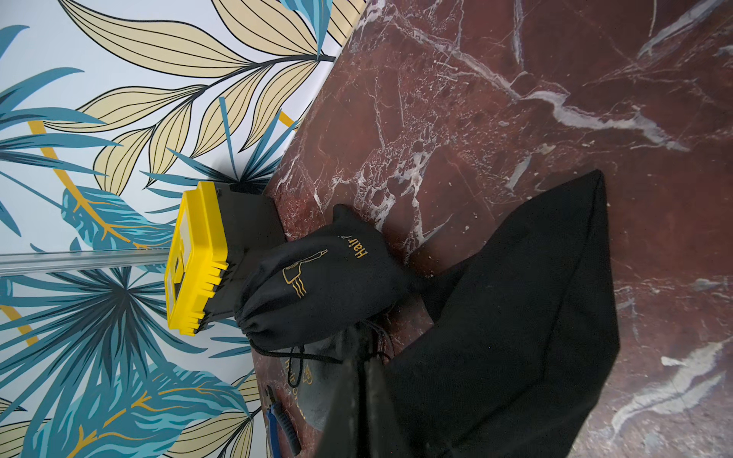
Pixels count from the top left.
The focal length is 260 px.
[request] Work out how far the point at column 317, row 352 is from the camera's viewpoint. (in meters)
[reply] 0.333 meters
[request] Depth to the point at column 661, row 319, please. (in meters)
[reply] 0.183 meters
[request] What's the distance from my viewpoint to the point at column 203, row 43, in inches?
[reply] 15.6 inches
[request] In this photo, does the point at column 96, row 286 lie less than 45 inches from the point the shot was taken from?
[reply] Yes
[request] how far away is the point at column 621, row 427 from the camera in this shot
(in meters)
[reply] 0.197 meters
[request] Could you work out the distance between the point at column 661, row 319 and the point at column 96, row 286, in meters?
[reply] 0.995 meters
